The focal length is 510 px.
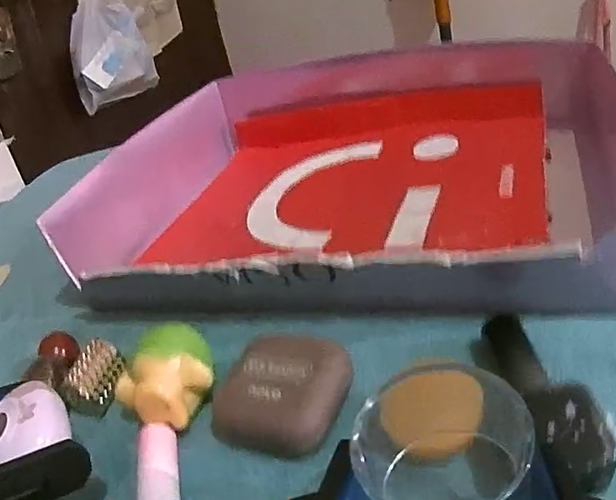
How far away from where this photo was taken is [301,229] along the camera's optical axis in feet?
1.006

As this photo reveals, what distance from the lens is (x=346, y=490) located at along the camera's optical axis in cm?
9.1

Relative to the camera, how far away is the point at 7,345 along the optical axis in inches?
12.62

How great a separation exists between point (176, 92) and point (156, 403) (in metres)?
1.280

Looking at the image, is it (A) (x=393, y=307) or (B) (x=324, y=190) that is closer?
(A) (x=393, y=307)

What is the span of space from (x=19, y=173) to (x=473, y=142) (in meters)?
0.904

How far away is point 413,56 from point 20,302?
0.356 meters

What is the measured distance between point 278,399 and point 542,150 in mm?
235

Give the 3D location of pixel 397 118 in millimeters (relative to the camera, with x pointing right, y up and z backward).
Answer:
(65, 102, -383)

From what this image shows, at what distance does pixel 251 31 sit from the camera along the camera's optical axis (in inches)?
56.83

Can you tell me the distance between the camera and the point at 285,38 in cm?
141.9

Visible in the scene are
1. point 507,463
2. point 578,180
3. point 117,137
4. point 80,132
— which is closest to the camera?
point 507,463

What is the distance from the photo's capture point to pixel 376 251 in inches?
10.44

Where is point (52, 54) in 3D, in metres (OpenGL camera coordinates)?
(-0.569, 0.424, -0.946)

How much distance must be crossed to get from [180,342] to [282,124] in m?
0.258

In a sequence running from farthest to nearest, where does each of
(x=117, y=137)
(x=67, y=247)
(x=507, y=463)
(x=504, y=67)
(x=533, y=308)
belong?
(x=117, y=137)
(x=504, y=67)
(x=67, y=247)
(x=533, y=308)
(x=507, y=463)

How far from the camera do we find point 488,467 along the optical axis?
0.116 meters

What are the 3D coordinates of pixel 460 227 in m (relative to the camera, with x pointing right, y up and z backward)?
(0.080, 0.013, -0.261)

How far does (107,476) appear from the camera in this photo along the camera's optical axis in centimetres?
19.7

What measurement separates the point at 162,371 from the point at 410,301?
0.106m

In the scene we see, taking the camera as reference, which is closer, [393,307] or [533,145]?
[393,307]

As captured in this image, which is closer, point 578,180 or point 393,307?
point 393,307

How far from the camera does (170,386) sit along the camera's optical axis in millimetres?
193
